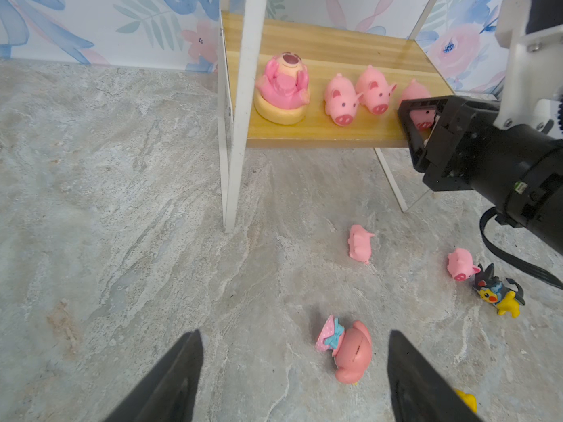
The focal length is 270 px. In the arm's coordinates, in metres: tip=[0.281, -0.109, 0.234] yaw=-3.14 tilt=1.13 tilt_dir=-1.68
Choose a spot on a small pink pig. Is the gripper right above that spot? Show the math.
Small pink pig: pixel (373, 85)
Going straight down, the gripper lands at: (243, 384)
Offset right in the image ≈ 0.089 m
Offset up in the image ≈ 0.222 m
Image right, in the arm's axes = (cos(yaw), sin(yaw)) = (cos(-3.14), sin(-3.14)) = (-1.000, -0.002)
Image up, in the arm's axes = (-sin(yaw), cos(yaw)) = (0.002, -1.000)
Move = offset right · image right + offset up · image up = 0.089 · (-1.000, -0.002) + 0.222 · (0.002, -1.000) = (-0.089, -0.222) m
Goal = tip + move = (0.281, -0.109) + (-0.089, -0.222) = (0.192, -0.331) m
Distance to move = √((-0.089)² + (-0.222)²) = 0.239 m
Lined up (within 0.02 m)? 0.239 ≥ 0.02, so no
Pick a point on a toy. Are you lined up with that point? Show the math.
Toy: pixel (351, 342)
Going straight down, the gripper lands at: (243, 384)
Offset right in the image ≈ 0.105 m
Offset up in the image ≈ 0.033 m
Image right, in the arm's axes = (cos(yaw), sin(yaw)) = (cos(-3.14), sin(-3.14)) = (-1.000, -0.002)
Image up, in the arm's axes = (-sin(yaw), cos(yaw)) = (0.002, -1.000)
Move = offset right · image right + offset up · image up = 0.105 · (-1.000, -0.002) + 0.033 · (0.002, -1.000) = (-0.105, -0.033) m
Goal = tip + move = (0.281, -0.109) + (-0.105, -0.033) = (0.176, -0.142) m
Distance to move = √((-0.105)² + (-0.033)²) = 0.110 m
Lined up (within 0.02 m)? 0.110 ≥ 0.02, so no
